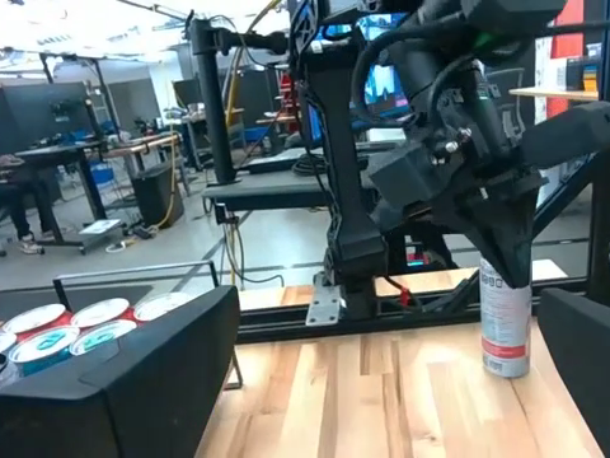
* **fingertips to the tall white can at [503, 300] along approach axis:** 313 millimeters
* **the tall white can at [503, 300] offset from gripper (L/R):** 158 millimeters to the right
